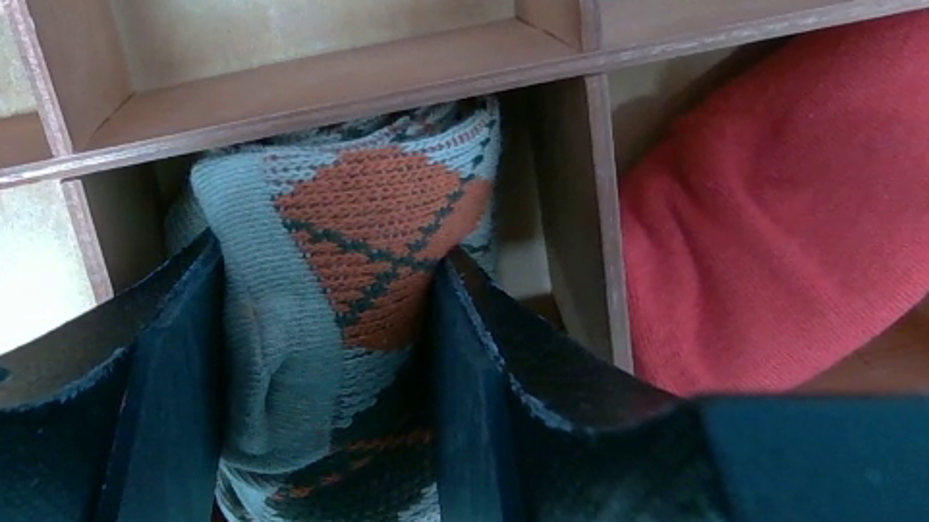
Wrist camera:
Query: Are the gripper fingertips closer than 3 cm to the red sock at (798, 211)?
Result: no
